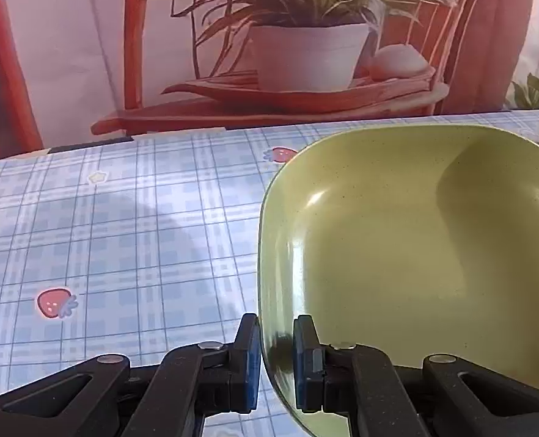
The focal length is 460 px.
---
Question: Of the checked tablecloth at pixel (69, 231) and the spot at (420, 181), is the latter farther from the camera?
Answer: No

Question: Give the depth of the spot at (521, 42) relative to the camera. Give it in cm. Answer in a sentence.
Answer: It's roughly 52.7 centimeters from the lens.

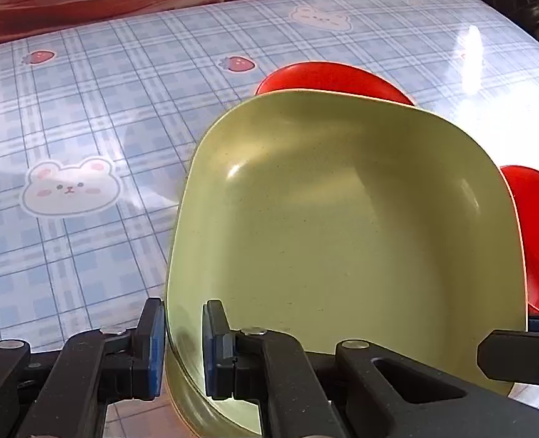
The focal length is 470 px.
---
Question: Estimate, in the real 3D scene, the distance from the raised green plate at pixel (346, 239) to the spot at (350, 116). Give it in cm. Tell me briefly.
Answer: Around 5.6 centimeters.

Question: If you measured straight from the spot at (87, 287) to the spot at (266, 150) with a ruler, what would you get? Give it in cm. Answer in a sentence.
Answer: They're about 12.2 centimeters apart.

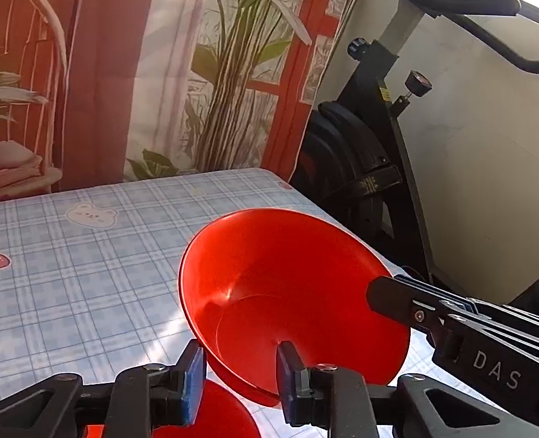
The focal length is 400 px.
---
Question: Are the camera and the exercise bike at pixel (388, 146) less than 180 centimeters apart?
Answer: Yes

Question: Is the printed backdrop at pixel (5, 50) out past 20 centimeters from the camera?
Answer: Yes

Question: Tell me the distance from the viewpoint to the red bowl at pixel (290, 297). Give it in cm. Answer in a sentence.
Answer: It's 21.9 centimeters away.

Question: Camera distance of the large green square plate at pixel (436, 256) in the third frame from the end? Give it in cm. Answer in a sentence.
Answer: It's about 19.2 centimeters away.

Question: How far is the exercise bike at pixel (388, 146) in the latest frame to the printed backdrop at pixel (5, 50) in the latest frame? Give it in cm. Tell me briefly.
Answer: Approximately 69.7 centimeters.

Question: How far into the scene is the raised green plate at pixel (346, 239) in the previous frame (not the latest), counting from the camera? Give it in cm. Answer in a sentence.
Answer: It's about 20.7 centimeters away.

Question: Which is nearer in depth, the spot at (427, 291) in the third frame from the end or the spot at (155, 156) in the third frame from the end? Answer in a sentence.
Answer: The spot at (427, 291) in the third frame from the end is closer.

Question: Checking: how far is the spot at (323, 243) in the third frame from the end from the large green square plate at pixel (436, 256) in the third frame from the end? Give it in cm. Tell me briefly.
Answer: approx 5.1 centimeters

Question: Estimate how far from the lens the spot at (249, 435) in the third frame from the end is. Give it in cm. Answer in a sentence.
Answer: Its depth is about 22.0 centimeters.

